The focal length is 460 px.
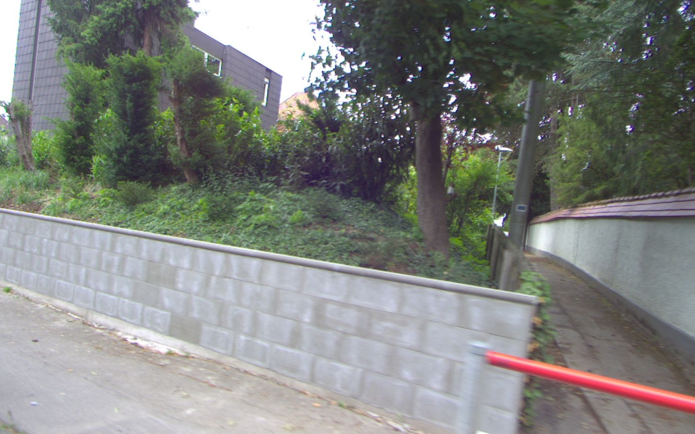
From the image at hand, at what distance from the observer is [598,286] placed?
34.6 feet

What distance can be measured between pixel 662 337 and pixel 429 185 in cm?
396

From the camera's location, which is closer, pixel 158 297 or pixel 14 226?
pixel 158 297

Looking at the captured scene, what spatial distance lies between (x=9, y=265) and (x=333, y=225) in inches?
201

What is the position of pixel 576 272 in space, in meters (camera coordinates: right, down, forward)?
(6.77, 1.59, 13.53)

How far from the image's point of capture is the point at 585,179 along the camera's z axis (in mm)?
16019

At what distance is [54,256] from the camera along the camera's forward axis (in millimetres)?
6364

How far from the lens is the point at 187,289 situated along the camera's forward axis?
193 inches

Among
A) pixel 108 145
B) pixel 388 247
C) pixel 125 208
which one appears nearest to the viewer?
pixel 388 247

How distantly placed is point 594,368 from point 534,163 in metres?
3.60

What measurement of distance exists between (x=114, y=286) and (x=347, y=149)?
17.8ft

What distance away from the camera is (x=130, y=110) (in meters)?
9.73

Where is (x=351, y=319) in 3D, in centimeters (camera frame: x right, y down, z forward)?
(4, 85, 386)

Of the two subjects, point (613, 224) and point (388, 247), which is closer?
point (388, 247)

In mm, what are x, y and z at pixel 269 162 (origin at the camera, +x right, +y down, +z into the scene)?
(-1759, -1164, 10281)

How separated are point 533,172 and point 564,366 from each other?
11.6 feet

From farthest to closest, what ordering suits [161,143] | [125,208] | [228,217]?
[161,143] > [125,208] > [228,217]

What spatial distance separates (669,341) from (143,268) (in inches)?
273

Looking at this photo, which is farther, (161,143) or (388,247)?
(161,143)

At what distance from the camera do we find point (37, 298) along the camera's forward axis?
6477mm

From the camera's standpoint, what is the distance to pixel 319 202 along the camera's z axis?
24.7ft

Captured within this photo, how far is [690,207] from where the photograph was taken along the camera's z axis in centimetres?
603

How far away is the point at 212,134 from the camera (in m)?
9.36
